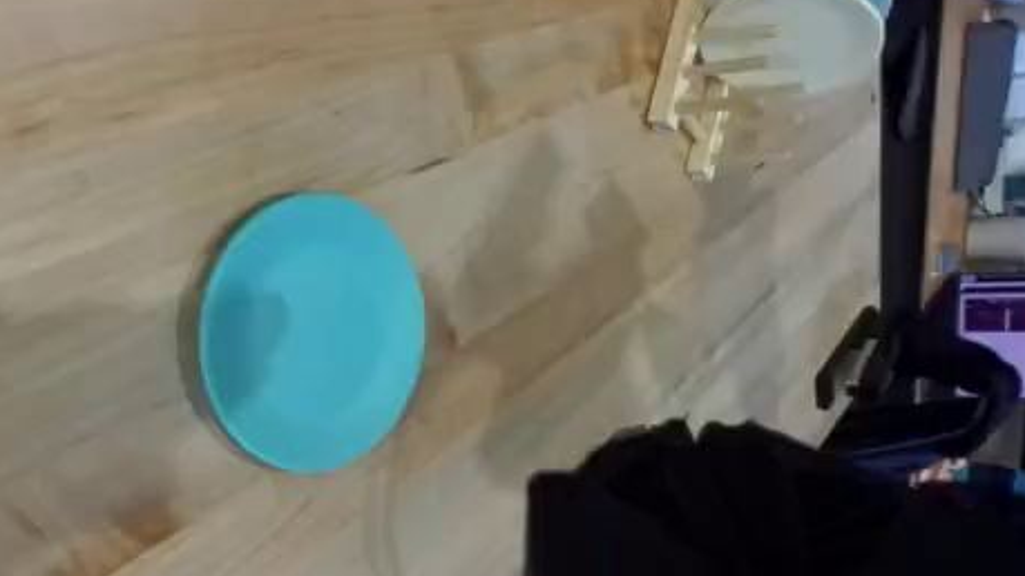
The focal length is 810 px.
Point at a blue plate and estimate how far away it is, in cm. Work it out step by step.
Location: (313, 302)
Endpoints: (311, 195), (311, 472)
Size in pixels = 472 - 195 = 277 px
Real size ≈ 11.4 cm
Distance = focal length × real size / size in pixels = 810 × 11.4 / 277 = 33.3 cm
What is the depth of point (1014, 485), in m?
2.155
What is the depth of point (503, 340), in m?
0.444
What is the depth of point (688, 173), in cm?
58.4
